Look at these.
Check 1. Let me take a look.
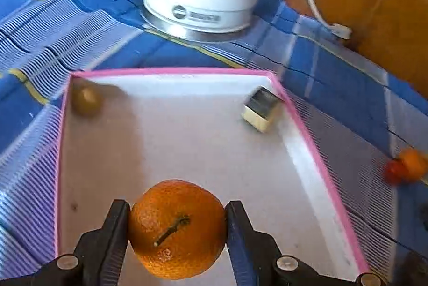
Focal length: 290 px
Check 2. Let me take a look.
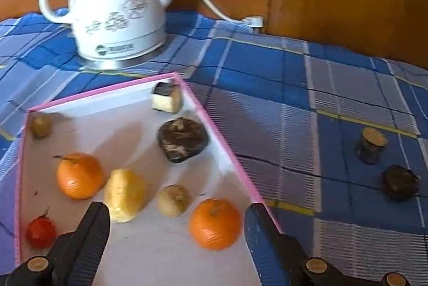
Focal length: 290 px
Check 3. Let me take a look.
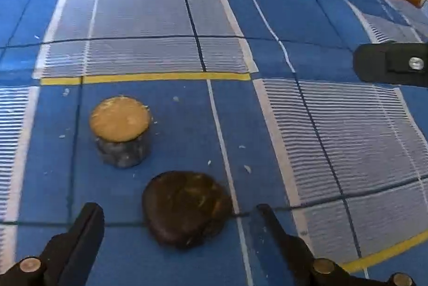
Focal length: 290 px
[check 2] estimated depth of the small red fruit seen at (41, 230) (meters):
0.202
